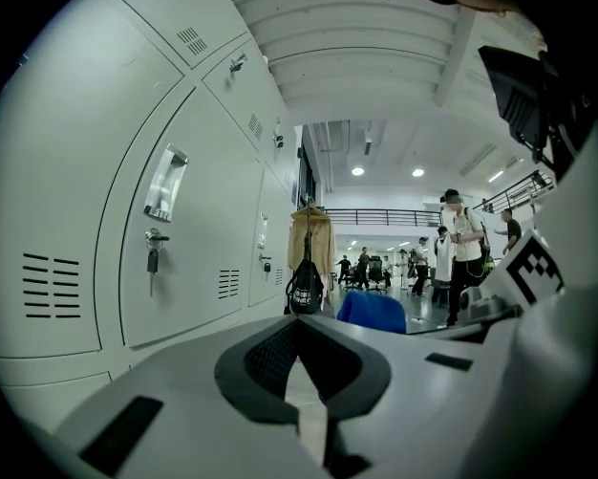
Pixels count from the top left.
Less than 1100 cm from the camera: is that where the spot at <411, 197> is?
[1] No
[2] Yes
2
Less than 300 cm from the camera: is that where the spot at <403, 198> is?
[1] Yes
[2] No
2
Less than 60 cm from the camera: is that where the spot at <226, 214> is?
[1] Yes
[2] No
1
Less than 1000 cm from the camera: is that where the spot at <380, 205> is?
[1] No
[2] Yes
2
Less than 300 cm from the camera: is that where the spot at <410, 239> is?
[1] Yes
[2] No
2
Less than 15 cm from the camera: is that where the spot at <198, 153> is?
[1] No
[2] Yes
1
